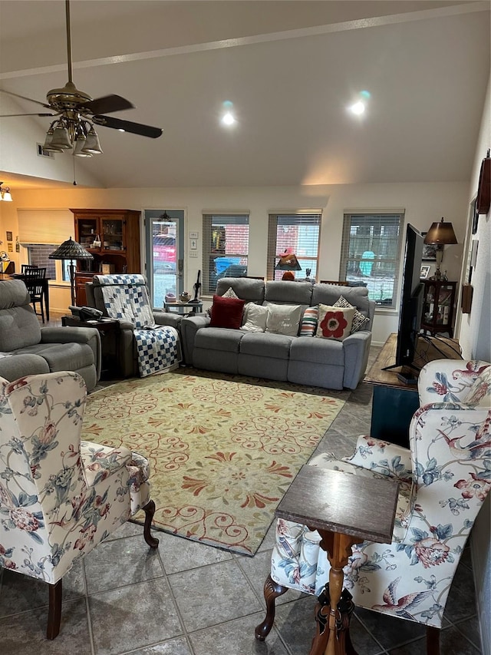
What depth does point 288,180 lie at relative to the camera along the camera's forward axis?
6660 millimetres

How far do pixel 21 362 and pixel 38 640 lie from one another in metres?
2.25

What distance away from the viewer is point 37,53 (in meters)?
3.91

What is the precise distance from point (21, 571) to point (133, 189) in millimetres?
7150

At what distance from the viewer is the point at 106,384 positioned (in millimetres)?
4434

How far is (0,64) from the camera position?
406 cm

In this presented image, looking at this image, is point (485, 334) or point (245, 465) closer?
point (485, 334)

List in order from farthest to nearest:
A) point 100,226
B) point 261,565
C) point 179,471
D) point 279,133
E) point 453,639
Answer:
point 100,226
point 279,133
point 179,471
point 261,565
point 453,639

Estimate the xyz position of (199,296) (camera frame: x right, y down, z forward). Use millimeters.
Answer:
(-804, -545, 7598)

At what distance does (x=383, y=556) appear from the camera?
1477 mm

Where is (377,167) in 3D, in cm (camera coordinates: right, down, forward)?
(181, -220, 602)

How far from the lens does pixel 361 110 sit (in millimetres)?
5121

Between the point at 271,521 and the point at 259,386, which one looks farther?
the point at 259,386

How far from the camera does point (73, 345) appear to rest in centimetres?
396

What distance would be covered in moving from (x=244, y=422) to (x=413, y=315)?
1668mm

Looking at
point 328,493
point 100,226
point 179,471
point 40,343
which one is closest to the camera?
point 328,493

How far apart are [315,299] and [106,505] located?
12.3 feet

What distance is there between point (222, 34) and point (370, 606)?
3.66m

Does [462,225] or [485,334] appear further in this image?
[462,225]

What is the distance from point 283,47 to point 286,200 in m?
2.57

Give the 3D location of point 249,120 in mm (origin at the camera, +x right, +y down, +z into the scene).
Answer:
(54, -2665, 5641)

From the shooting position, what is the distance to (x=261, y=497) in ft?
8.28

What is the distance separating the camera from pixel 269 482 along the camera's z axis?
2.69m
